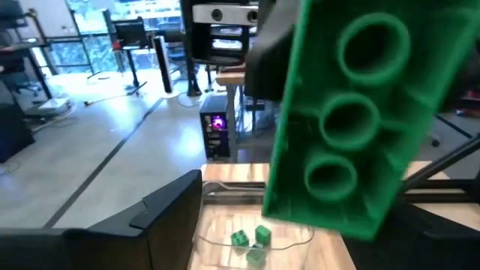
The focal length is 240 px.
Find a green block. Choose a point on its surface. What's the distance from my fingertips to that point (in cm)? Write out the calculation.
Where the fingertips would meet: pixel (264, 179), depth ~ 11.0 cm
Green block: pixel (262, 232), depth ~ 54.3 cm
Ahead = object depth - fingertip depth = 54.3 - 11.0 = 43.3 cm
Right of the fingertips ~ 3.6 cm
Down from the fingertips ~ 19.3 cm
Straight-line distance = sqrt(ahead**2 + right**2 + down**2) = sqrt(43.3**2 + 3.6**2 + 19.3**2) = 47.5 cm
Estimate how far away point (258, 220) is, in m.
0.616
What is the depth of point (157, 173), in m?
2.198
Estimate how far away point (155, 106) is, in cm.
357.7
